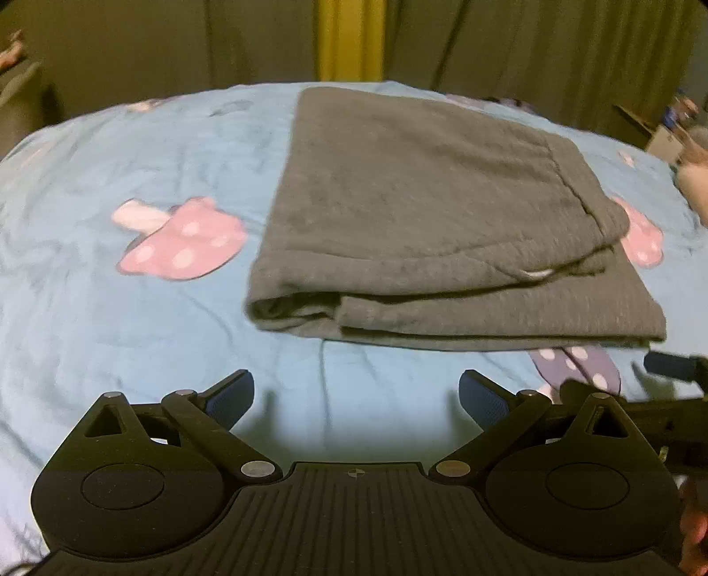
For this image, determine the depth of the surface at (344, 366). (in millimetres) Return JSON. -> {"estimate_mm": 204}
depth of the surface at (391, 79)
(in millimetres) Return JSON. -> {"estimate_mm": 1012}
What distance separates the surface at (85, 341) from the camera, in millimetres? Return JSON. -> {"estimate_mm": 185}
